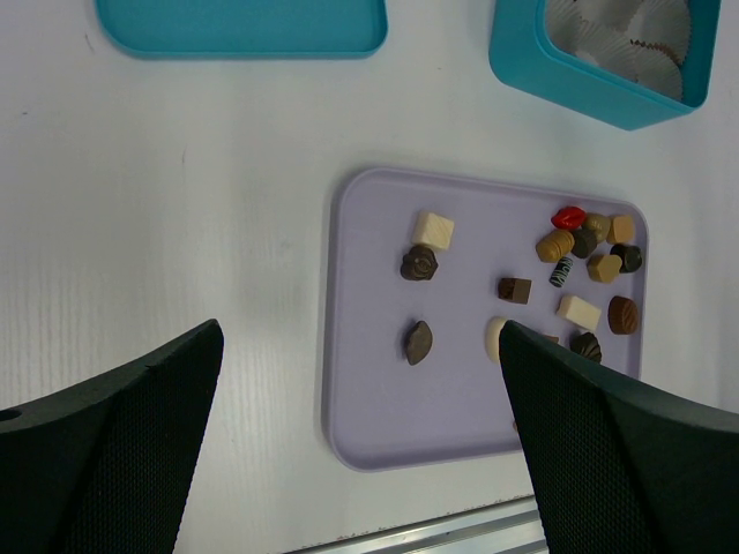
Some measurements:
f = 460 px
How far do the arm's fingertips sit from the chocolate seen at (419, 266), in centimeters?
Roughly 18.4 cm

How far do the arm's fingertips sit from the lilac tray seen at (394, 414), in centimeters?
Roughly 21.1 cm

